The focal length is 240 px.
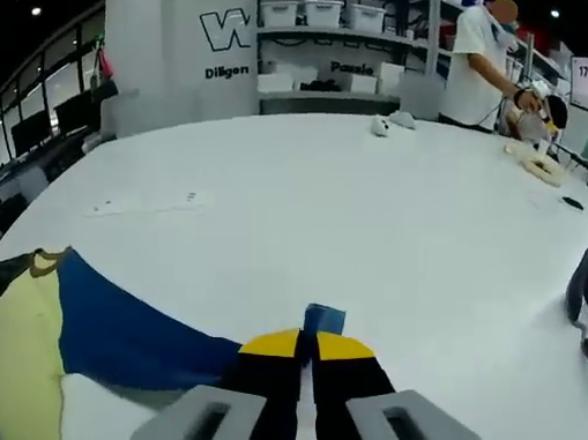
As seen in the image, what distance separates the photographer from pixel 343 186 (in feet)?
1.338

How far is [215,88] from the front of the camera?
2.184 meters

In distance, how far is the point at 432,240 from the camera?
0.290m

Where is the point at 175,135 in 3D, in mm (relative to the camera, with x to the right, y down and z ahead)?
(-410, -289, 733)

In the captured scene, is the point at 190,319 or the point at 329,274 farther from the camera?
the point at 329,274

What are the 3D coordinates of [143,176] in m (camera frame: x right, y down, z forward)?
(-0.345, -0.100, 0.478)

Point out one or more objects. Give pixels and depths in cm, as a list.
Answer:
- standing person (476, 58): 67.3 cm
- table (300, 220): 33.3 cm
- sleeve (176, 349): 17.9 cm

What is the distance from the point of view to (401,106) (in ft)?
5.491

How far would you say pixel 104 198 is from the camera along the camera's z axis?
41.2 cm

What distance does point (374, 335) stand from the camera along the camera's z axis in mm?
193

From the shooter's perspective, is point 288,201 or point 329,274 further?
point 288,201

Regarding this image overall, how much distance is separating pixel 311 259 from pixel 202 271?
0.410 ft

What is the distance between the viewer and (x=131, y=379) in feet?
0.461

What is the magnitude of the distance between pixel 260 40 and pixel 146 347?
2.605 metres

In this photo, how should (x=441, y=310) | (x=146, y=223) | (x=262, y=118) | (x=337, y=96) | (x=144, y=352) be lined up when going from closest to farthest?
(x=144, y=352) < (x=441, y=310) < (x=146, y=223) < (x=262, y=118) < (x=337, y=96)

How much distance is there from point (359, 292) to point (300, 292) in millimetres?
60

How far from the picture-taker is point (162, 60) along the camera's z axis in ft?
5.642

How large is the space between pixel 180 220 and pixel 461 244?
408 mm
